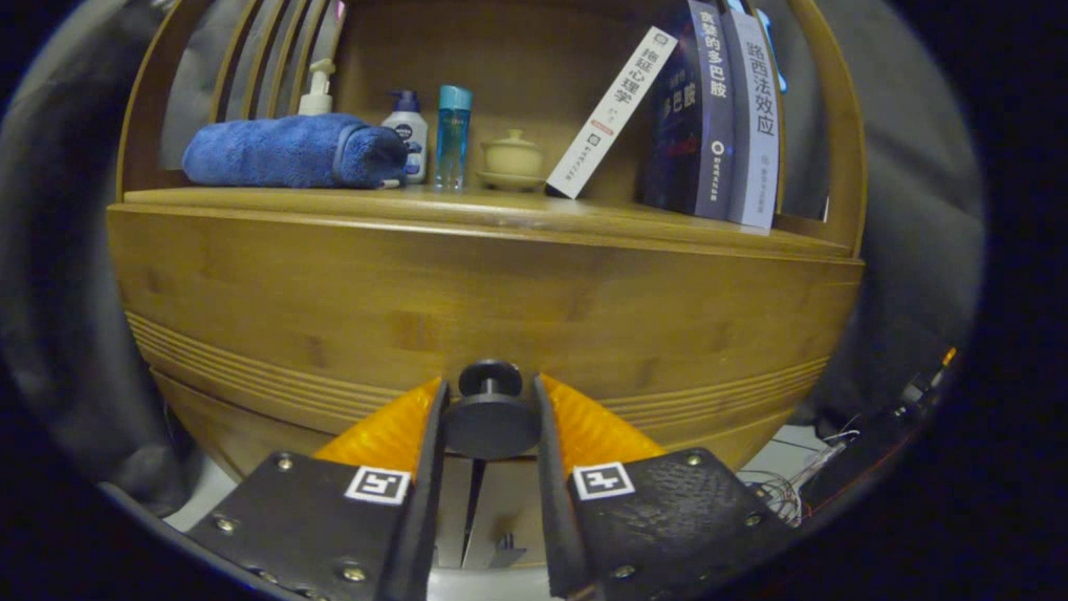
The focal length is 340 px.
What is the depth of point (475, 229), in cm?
14.3
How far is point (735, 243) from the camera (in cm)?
15.4
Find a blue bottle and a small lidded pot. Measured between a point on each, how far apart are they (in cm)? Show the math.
Blue bottle: at (453, 135), depth ≈ 40.6 cm
Small lidded pot: at (513, 158), depth ≈ 38.3 cm
Difference across the image ≈ 8.5 cm
Depth difference = 40.6 − 38.3 = 2.3 cm
Distance = √(difference across the image² + depth difference²) = √(8.5² + 2.3²) = 8.8 cm
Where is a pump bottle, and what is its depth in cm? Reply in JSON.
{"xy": [319, 89], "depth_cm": 36.5}
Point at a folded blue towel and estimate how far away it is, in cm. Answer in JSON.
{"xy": [290, 151], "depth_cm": 19.3}
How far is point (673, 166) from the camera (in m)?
0.325
